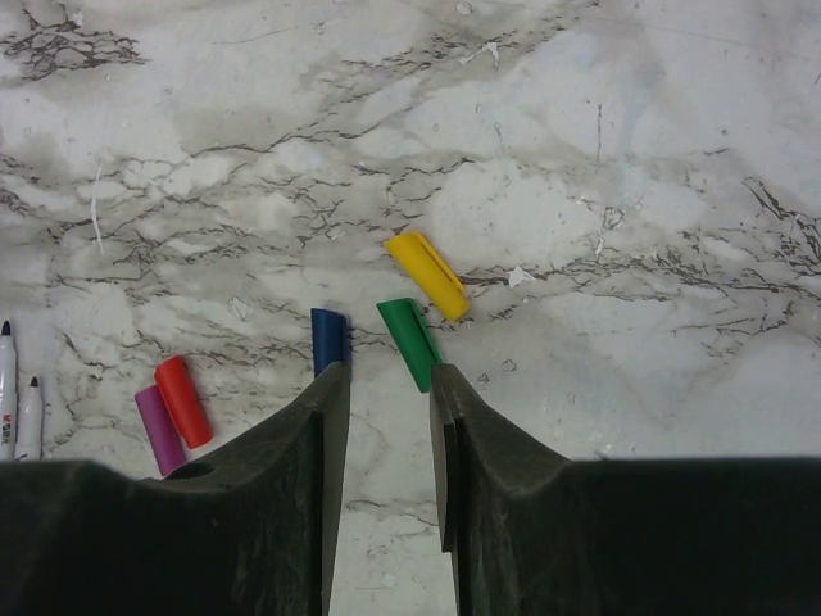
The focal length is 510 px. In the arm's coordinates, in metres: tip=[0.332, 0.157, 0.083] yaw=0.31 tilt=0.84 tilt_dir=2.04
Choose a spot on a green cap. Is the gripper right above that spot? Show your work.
Green cap: pixel (403, 317)
Going straight down, the gripper lands at: (417, 347)
Gap right in the picture ≈ -0.006 m
Gap up in the picture ≈ 0.012 m
Picture right, in the arm's axes = (cos(yaw), sin(yaw)) = (cos(0.31), sin(0.31)) = (0.952, 0.305)
Picture up, in the arm's axes = (-sin(yaw), cos(yaw)) = (-0.305, 0.952)
Move = gap right × picture right + gap up × picture up = -0.006 × (0.952, 0.305) + 0.012 × (-0.305, 0.952) = (-0.009, 0.010) m
New position = tip + move = (0.332, 0.157) + (-0.009, 0.010) = (0.323, 0.167) m
Distance to move = √((-0.009)² + 0.010²) = 0.013 m
Lined up (within 0.02 m)? 0.013 < 0.02, so yes
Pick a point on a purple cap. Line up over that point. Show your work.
Purple cap: pixel (169, 454)
Going straight down, the gripper lands at: (417, 347)
Gap right in the picture ≈ -0.115 m
Gap up in the picture ≈ -0.052 m
Picture right, in the arm's axes = (cos(yaw), sin(yaw)) = (cos(0.31), sin(0.31)) = (0.952, 0.305)
Picture up, in the arm's axes = (-sin(yaw), cos(yaw)) = (-0.305, 0.952)
Move = gap right × picture right + gap up × picture up = -0.115 × (0.952, 0.305) + (-0.052) × (-0.305, 0.952) = (-0.094, -0.085) m
New position = tip + move = (0.332, 0.157) + (-0.094, -0.085) = (0.238, 0.072) m
Distance to move = √((-0.094)² + (-0.085)²) = 0.127 m
Lined up already (within 0.02 m)? 0.127 ≥ 0.02, so no
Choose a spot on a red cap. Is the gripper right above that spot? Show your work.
Red cap: pixel (172, 377)
Going straight down, the gripper lands at: (417, 347)
Gap right in the picture ≈ -0.110 m
Gap up in the picture ≈ -0.015 m
Picture right, in the arm's axes = (cos(yaw), sin(yaw)) = (cos(0.31), sin(0.31)) = (0.952, 0.305)
Picture up, in the arm's axes = (-sin(yaw), cos(yaw)) = (-0.305, 0.952)
Move = gap right × picture right + gap up × picture up = -0.110 × (0.952, 0.305) + (-0.015) × (-0.305, 0.952) = (-0.100, -0.048) m
New position = tip + move = (0.332, 0.157) + (-0.100, -0.048) = (0.232, 0.109) m
Distance to move = √((-0.100)² + (-0.048)²) = 0.111 m
Lined up (within 0.02 m)? 0.111 ≥ 0.02, so no
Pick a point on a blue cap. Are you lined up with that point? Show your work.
Blue cap: pixel (329, 326)
Going straight down, the gripper lands at: (417, 347)
Gap right in the picture ≈ -0.037 m
Gap up in the picture ≈ 0.008 m
Picture right, in the arm's axes = (cos(yaw), sin(yaw)) = (cos(0.31), sin(0.31)) = (0.952, 0.305)
Picture up, in the arm's axes = (-sin(yaw), cos(yaw)) = (-0.305, 0.952)
Move = gap right × picture right + gap up × picture up = -0.037 × (0.952, 0.305) + 0.008 × (-0.305, 0.952) = (-0.038, -0.004) m
New position = tip + move = (0.332, 0.157) + (-0.038, -0.004) = (0.294, 0.153) m
Distance to move = √((-0.038)² + (-0.004)²) = 0.038 m
Lined up (within 0.02 m)? 0.038 ≥ 0.02, so no
